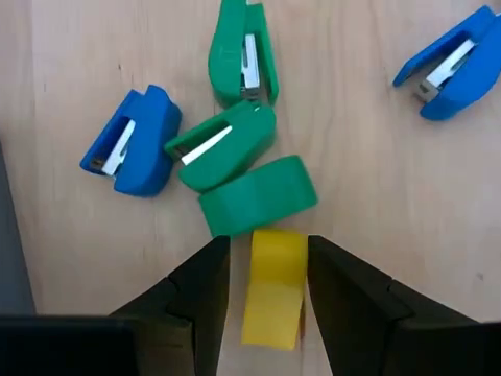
Suppose the image were accidentally flipped horizontally. Would the green staple remover at (240, 48) then show up to the right or left of the blue staple remover at (126, 157)?
A. left
B. right
Answer: A
Should I advise someone starting from the green staple remover at (240, 48) to search to the left in the image for the blue staple remover at (126, 157)?
A. yes
B. no
Answer: A
